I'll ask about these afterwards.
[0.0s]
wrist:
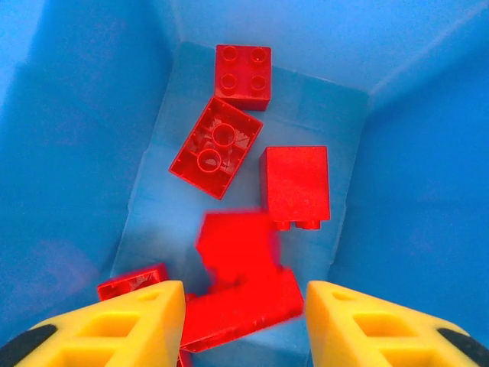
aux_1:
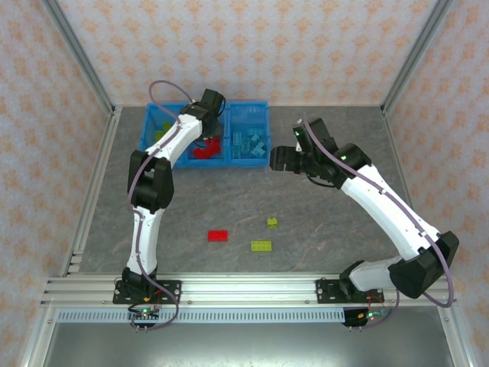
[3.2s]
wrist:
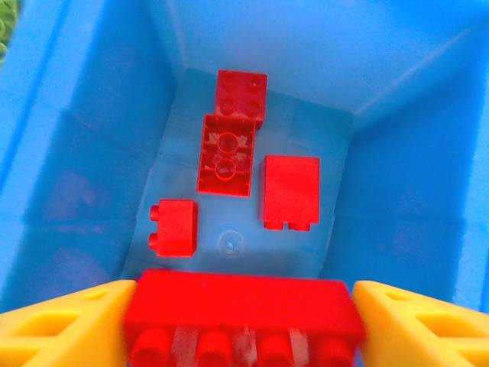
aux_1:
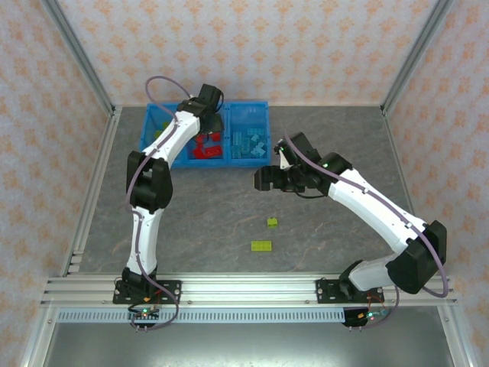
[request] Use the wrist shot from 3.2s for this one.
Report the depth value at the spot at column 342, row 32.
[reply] 0.136 m
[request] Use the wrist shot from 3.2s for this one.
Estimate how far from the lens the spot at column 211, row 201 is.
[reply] 0.199 m
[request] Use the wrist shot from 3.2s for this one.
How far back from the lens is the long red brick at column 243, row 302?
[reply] 0.083 m
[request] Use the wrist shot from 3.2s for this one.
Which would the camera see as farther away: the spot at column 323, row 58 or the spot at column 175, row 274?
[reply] the spot at column 323, row 58
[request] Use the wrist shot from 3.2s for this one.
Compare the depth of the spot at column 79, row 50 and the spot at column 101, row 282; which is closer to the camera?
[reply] the spot at column 79, row 50
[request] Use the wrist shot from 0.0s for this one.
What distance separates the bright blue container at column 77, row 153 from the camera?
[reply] 0.110 m
